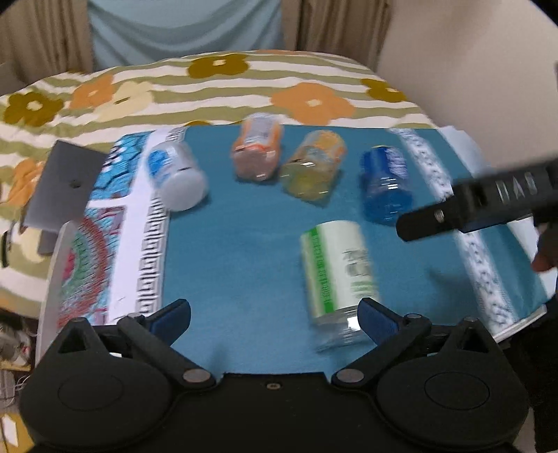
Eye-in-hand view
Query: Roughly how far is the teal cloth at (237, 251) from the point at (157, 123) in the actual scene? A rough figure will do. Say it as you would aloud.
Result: sixty-four centimetres
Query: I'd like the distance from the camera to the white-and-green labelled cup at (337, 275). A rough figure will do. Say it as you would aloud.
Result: twenty-one centimetres
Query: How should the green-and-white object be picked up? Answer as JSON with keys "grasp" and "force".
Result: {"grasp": "across its narrow sides", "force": "gentle"}
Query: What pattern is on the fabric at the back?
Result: It has wavy stripes with large flower shapes.
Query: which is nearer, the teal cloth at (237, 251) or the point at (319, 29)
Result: the teal cloth at (237, 251)
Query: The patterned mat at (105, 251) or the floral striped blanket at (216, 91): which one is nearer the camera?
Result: the patterned mat
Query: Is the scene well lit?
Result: Yes, the scene is bright enough to see the objects on the surface clearly.
